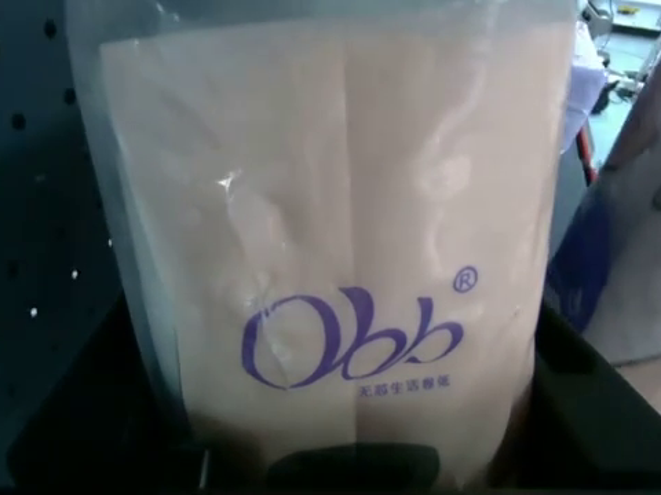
Pixel (599, 305): how much farther than pixel (29, 226)? 26 mm
Depth to pixel (634, 301), please. 179 mm
What depth would a depth sensor at the camera report for pixel (0, 139)? 148 mm
How far does pixel (29, 226) sit from pixel (634, 301)? 237 mm
How far apart, point to point, are pixel (599, 305) and pixel (0, 139)? 240 mm
Please report the distance between the lens and pixel (614, 327). 187 mm
So how far away from us is pixel (15, 367) in this picture? 177 mm
